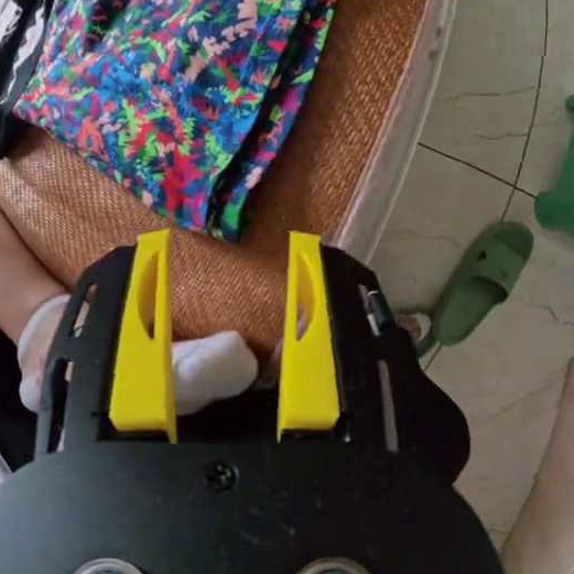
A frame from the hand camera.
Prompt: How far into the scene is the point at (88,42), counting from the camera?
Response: Approximately 0.199 m.

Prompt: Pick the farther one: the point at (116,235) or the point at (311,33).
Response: The more distant is the point at (116,235).

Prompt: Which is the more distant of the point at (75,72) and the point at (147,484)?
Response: The point at (75,72), I'd say.

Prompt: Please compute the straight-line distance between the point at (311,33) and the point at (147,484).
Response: Looks like 0.241 m.

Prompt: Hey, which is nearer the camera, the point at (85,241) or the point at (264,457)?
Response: Closer: the point at (264,457)

